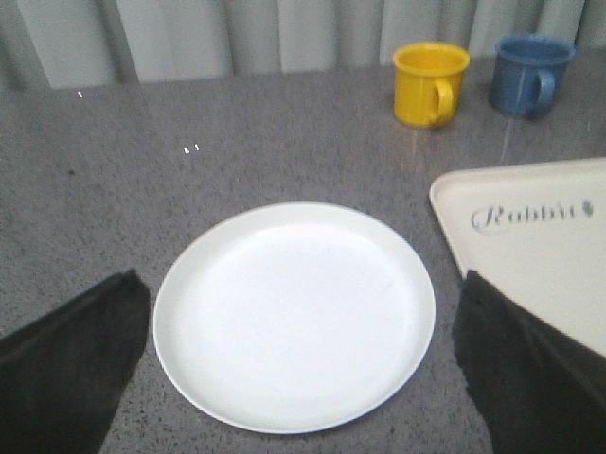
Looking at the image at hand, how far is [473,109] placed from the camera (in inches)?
21.11

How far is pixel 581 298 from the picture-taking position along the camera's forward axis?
1.058ft

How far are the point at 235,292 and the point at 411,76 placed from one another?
28.9 centimetres

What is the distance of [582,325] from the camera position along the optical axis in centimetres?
30.7

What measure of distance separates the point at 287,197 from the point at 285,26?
0.293 metres

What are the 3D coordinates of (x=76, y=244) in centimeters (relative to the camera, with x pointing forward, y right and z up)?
(39.9, -19.4, -3.3)

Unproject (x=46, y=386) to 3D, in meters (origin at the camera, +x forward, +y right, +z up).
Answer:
(0.075, -0.041, -0.029)

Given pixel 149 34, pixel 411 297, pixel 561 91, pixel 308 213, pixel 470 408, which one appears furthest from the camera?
pixel 149 34

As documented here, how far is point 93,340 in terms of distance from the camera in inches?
3.42

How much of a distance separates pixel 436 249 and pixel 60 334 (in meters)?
0.329

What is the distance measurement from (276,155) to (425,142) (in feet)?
0.515

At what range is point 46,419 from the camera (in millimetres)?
74

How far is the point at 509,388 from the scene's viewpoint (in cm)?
8.7

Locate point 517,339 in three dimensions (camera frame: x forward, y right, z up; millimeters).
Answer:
(85, 39, -24)

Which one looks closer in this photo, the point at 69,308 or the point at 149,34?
the point at 69,308

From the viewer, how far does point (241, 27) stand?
2.054 ft

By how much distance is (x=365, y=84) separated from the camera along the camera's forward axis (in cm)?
60.2

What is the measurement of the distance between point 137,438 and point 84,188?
26.9 cm

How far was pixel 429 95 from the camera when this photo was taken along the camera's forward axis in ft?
1.582

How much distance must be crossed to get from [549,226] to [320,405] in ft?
0.767

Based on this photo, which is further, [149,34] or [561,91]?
[149,34]

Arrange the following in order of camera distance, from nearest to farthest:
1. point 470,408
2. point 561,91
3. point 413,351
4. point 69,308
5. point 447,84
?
1. point 69,308
2. point 470,408
3. point 413,351
4. point 447,84
5. point 561,91

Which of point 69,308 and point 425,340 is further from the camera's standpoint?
point 425,340
